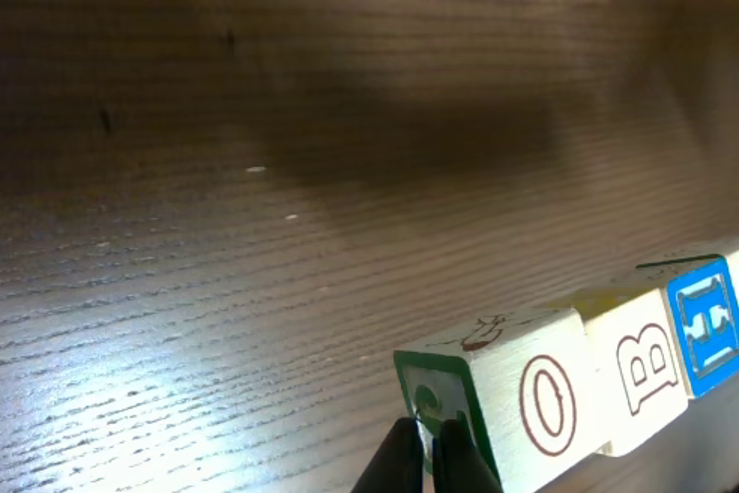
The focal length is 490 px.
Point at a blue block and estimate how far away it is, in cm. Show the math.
Location: (715, 352)
Edge pixels: (694, 271), (723, 380)
Apparent span = √((723 − 694)² + (380 − 271)²) = 113 px
Real span ≈ 3.0 cm
Distance from the camera = focal length × real span ÷ apparent span = 490 × 3.0 ÷ 113 = 13.0 cm
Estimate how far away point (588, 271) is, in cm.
25.0
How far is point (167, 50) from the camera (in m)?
0.127
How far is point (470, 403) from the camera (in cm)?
8.9
